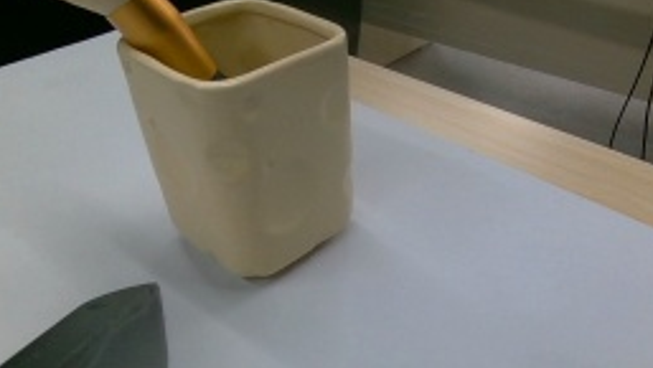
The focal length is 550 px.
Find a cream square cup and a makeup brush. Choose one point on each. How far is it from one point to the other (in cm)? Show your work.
Cream square cup: pixel (247, 133), depth ~ 22.2 cm
Makeup brush: pixel (146, 8), depth ~ 22.3 cm
Gap in the image plane ~ 6.6 cm
Depth gap = 22.3 - 22.2 = 0.1 cm
Straight-line distance = sqrt(gap in the image plane**2 + depth gap**2) = sqrt(6.6**2 + 0.1**2) = 6.6 cm
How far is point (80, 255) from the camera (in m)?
0.298
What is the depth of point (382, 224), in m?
0.316
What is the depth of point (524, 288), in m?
0.279
